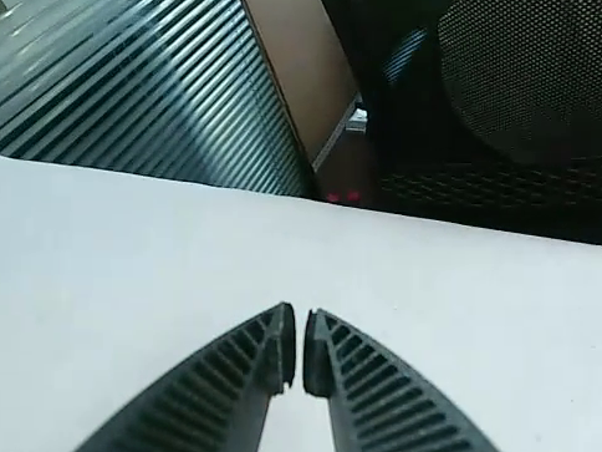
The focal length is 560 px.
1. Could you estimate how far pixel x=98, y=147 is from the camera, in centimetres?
88.4 centimetres
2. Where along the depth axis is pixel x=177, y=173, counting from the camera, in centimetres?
102.7 centimetres
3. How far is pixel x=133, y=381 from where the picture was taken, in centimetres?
36.9 centimetres
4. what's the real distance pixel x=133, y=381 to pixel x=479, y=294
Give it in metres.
0.231 metres
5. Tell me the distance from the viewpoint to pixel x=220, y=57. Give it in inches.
42.0 inches
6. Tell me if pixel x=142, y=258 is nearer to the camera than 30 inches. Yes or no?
Yes
